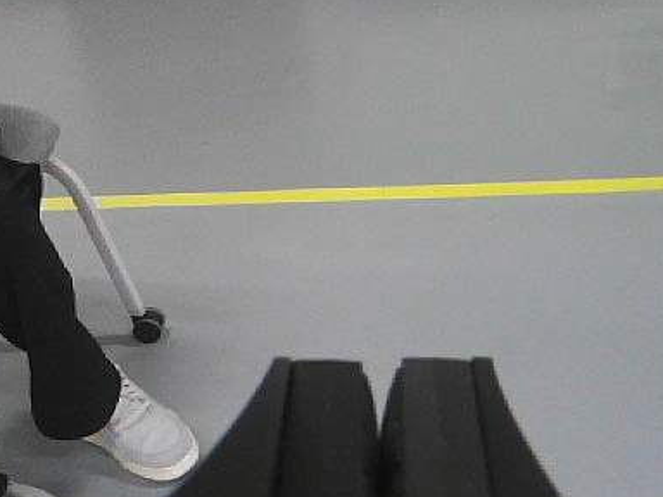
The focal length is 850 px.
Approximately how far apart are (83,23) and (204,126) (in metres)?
0.961

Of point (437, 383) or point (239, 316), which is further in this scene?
point (239, 316)

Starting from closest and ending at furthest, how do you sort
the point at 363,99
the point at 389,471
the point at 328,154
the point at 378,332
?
the point at 389,471 < the point at 378,332 < the point at 328,154 < the point at 363,99

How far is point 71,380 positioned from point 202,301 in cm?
48.4

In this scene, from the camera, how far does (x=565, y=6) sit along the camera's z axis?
270.2 centimetres

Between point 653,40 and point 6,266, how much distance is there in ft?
6.714

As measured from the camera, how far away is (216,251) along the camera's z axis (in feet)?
5.672

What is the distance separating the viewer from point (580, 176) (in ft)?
6.067

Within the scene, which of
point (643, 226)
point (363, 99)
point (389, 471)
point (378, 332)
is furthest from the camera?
point (363, 99)

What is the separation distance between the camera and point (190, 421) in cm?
135.4

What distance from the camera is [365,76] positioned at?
236.5cm

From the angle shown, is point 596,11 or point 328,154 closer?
point 328,154

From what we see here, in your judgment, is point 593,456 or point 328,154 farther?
point 328,154

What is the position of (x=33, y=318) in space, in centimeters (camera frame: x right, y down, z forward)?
(-35.0, 8.2, 104.5)

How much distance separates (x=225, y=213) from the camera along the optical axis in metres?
1.845

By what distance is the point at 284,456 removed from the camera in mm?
109

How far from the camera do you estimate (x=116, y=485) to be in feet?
4.161

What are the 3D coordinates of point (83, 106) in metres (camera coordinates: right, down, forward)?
(-0.670, -0.388, 2.354)

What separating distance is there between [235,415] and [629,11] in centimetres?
194.8

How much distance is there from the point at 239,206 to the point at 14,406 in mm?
634

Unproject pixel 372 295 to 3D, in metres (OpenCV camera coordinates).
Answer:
(0.075, 0.087, 1.567)

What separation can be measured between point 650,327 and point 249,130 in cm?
112.7

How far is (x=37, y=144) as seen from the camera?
1234mm
